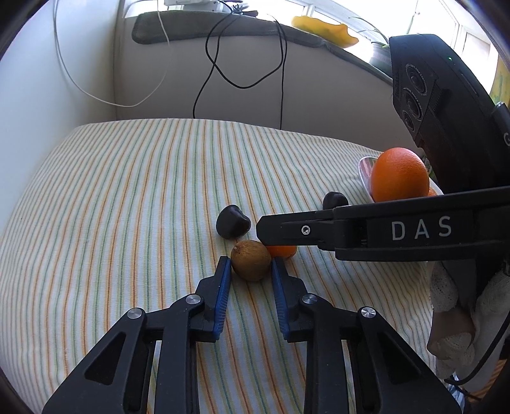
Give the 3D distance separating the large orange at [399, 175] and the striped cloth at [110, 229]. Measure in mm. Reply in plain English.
The Euclidean distance from the large orange at [399, 175] to the striped cloth at [110, 229] measures 235 mm.
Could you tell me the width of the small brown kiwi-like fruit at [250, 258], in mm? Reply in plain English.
Width-wise, the small brown kiwi-like fruit at [250, 258] comes in at 24 mm.
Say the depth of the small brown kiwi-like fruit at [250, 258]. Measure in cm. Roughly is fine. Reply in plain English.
In this image, the depth of the small brown kiwi-like fruit at [250, 258] is roughly 11 cm.
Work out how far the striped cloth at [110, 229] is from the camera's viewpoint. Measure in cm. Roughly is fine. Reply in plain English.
Seen from the camera, the striped cloth at [110, 229] lies at a depth of 12 cm.
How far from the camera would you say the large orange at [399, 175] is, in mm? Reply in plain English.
Measured from the camera, the large orange at [399, 175] is 128 mm away.
